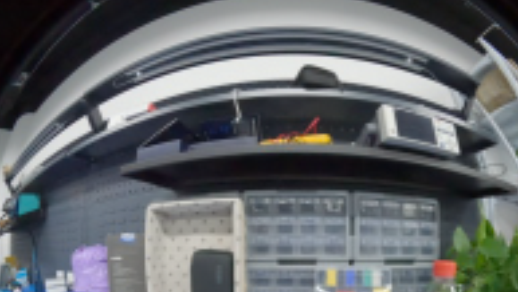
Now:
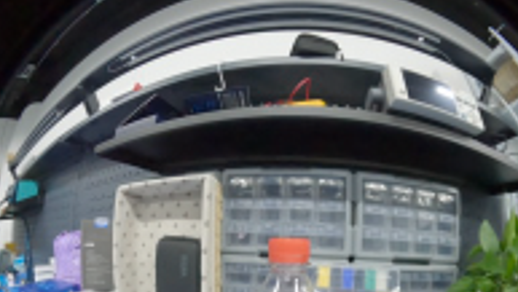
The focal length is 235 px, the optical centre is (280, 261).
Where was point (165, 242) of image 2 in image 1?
[200, 255]
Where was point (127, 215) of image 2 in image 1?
[156, 231]
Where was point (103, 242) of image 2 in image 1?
[131, 255]
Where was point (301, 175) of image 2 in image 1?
[310, 196]
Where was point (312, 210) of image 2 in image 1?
[319, 224]
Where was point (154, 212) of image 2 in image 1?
[181, 228]
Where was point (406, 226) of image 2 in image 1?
[394, 233]
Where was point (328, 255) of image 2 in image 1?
[333, 260]
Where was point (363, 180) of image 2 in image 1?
[359, 198]
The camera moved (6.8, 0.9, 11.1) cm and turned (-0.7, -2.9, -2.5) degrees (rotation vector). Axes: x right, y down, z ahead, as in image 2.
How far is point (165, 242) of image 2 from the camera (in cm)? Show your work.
Same point in image 1: (200, 255)
Lens distortion: too large to triangulate
Depth ~ 41.8 cm
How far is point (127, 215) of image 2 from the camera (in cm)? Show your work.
Same point in image 1: (156, 231)
Lens distortion: too large to triangulate
Depth ~ 46.3 cm
